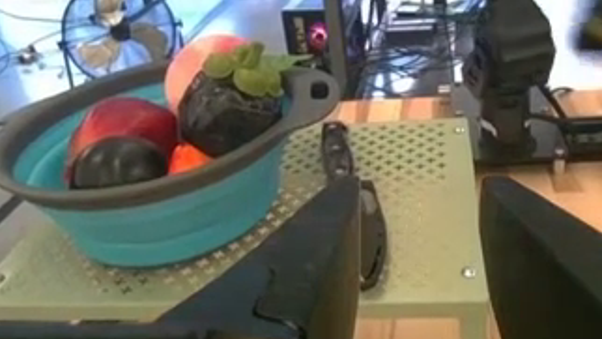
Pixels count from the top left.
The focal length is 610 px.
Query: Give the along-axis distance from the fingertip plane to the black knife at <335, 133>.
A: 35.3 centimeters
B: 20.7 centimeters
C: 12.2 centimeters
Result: A
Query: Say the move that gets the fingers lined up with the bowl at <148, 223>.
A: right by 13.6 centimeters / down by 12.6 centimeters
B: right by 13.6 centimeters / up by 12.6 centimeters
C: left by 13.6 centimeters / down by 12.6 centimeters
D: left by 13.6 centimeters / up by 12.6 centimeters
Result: C
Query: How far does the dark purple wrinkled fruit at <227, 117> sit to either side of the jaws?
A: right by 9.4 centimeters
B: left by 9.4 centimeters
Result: B
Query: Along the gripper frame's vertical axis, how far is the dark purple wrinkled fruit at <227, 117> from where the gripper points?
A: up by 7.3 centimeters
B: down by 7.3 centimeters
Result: B
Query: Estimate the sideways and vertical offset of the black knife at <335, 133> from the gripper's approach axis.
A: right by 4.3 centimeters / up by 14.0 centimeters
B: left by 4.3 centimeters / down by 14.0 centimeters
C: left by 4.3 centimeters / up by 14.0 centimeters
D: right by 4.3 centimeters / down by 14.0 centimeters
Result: B
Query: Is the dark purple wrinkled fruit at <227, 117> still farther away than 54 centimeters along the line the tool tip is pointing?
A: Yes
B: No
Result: B
